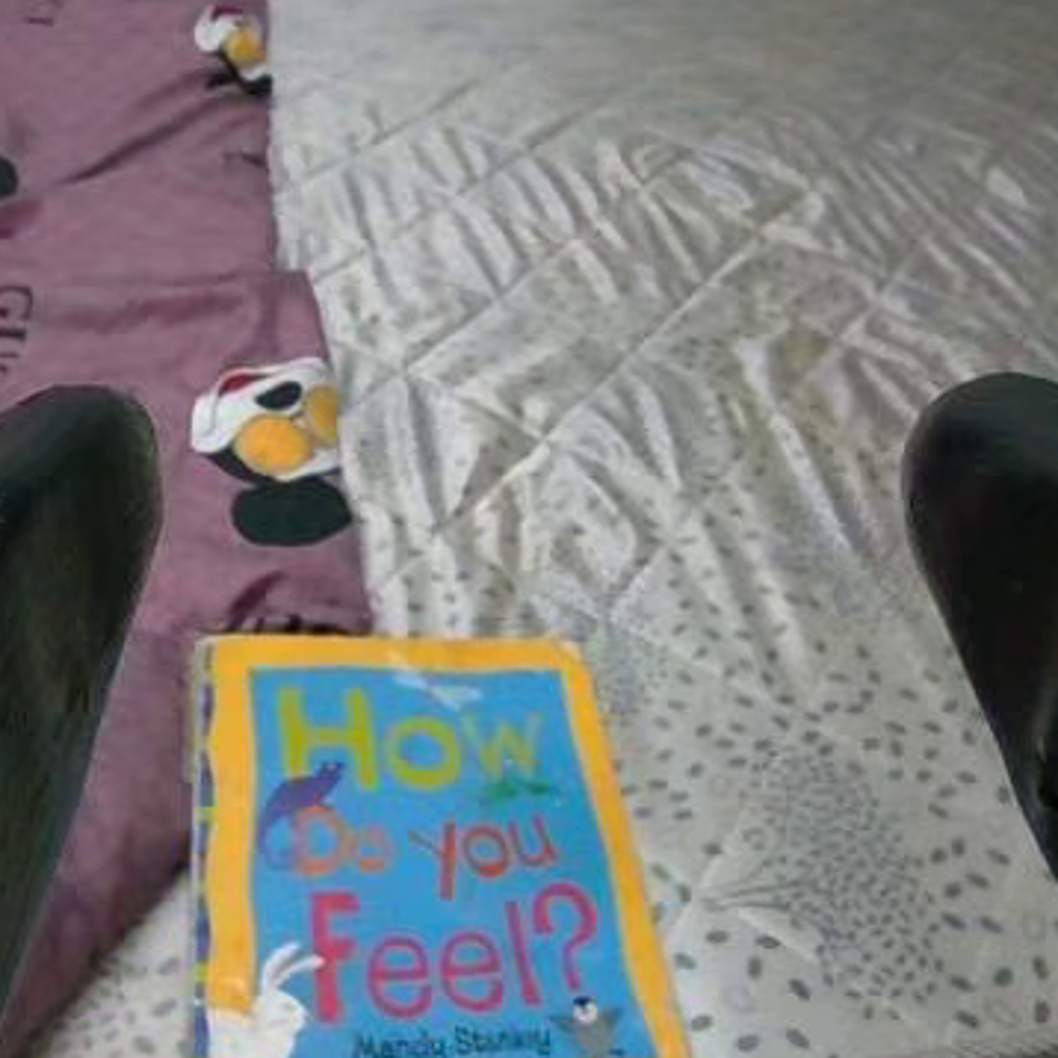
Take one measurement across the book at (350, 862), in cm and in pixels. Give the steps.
Real span ~ 15.8 cm
Edges: (193, 862), (636, 862)
Span in pixels = 636 - 193 = 443 px
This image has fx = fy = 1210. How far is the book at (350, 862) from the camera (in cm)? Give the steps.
Distance = focal length * real span / span in pixels = 1210 * 15.8 / 443 = 43.2 cm
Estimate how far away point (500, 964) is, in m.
0.400
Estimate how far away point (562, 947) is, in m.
0.409
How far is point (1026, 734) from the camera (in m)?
0.085
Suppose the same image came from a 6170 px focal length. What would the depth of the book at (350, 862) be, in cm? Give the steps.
Distance = focal length * real span / span in pixels = 6170 * 15.8 / 443 = 220.1 cm
